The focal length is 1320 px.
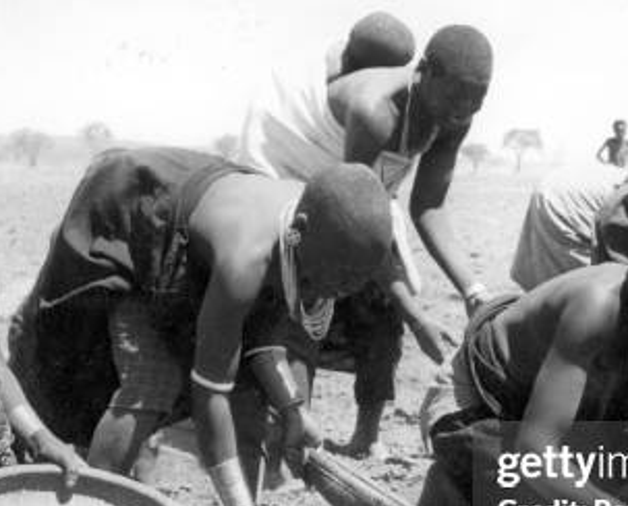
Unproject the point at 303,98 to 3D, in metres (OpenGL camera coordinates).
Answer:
(-0.04, 0.59, -5.07)

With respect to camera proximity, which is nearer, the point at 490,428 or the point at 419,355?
the point at 490,428

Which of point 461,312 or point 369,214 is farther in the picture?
point 461,312

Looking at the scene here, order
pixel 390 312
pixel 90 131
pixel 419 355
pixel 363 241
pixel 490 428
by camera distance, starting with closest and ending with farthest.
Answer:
pixel 363 241
pixel 490 428
pixel 390 312
pixel 419 355
pixel 90 131

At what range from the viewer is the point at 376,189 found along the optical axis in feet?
11.1

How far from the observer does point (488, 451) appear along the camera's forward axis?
395 cm

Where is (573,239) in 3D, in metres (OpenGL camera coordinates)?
(1.05, 0.05, -5.32)

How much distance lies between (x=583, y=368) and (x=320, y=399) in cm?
275

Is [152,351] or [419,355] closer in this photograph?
[152,351]

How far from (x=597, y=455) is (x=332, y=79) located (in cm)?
200

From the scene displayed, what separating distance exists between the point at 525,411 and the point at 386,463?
1371 mm

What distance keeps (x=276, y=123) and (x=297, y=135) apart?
12cm

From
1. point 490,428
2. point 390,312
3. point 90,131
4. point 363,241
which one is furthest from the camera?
point 90,131

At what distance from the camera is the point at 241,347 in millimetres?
3716

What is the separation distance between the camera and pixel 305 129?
5.03 meters

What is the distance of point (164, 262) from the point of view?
3775 millimetres

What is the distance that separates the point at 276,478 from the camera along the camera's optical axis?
486 cm

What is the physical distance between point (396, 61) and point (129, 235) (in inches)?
67.3

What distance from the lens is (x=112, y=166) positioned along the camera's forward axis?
3936 mm

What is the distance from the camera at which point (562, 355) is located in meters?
3.65

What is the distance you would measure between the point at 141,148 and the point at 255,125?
1309 mm

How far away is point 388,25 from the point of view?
5147 millimetres

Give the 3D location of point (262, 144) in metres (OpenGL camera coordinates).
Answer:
(-0.20, 0.42, -5.12)
